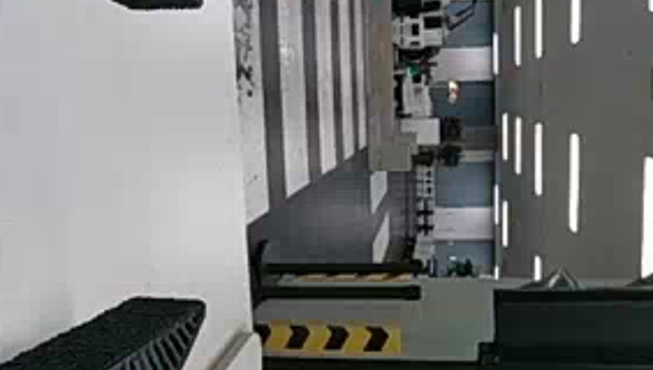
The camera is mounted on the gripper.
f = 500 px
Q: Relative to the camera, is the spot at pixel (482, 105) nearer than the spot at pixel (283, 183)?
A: no
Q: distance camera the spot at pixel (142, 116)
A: 47 centimetres
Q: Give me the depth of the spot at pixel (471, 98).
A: 1052 centimetres
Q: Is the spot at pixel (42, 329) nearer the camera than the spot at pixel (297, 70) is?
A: yes
